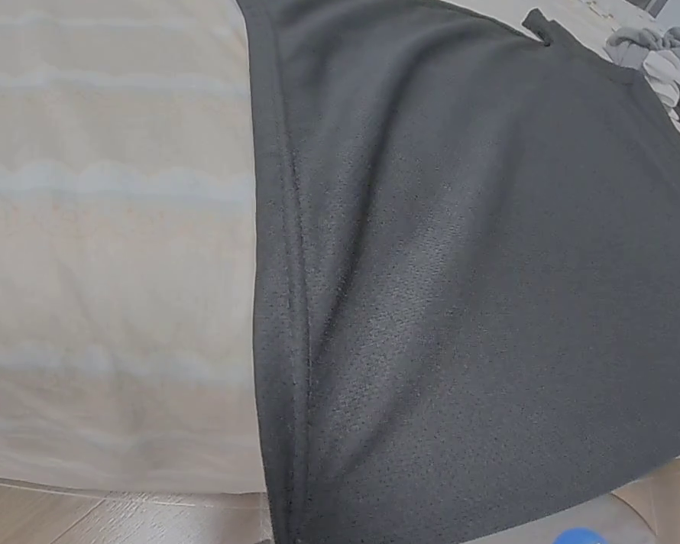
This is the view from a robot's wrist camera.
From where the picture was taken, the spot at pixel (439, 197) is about 7.3 in away.
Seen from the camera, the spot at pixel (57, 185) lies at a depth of 5.0 in.
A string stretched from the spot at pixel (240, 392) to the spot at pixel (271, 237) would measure 2.6 in.
